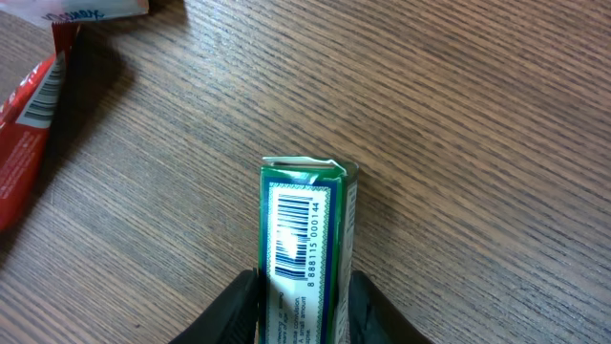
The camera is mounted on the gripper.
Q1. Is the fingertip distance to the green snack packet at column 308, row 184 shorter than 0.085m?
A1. Yes

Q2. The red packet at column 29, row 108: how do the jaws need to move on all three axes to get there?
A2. Left by 0.104m, up by 0.044m, forward by 0.044m

